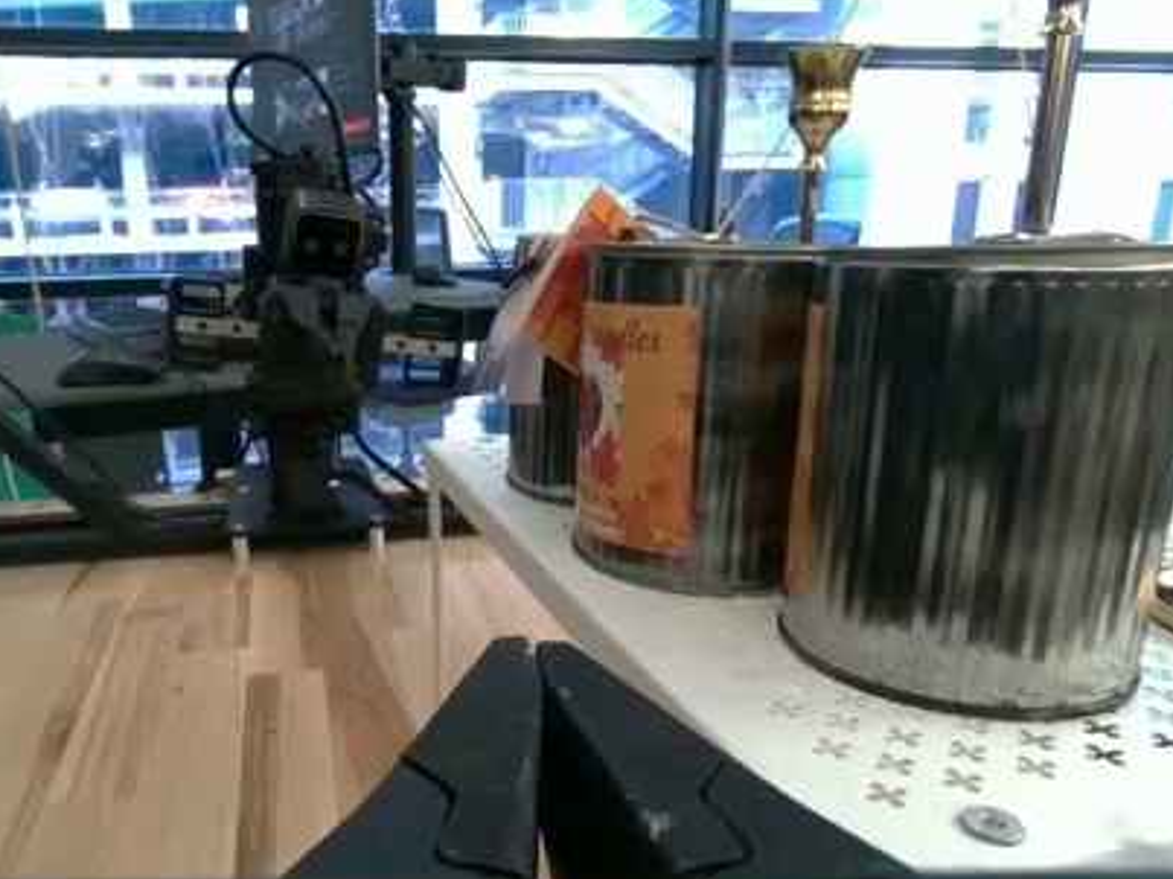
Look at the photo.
- Turning the picture 90 degrees anticlockwise into portrait, which half would hold the cylindrical holder seen at (1005, 353), the bottom or top?
= top
- If you covered the half of the photo that doesn't show the cylindrical holder seen at (1005, 353), which half would stay visible, right or left?
= right
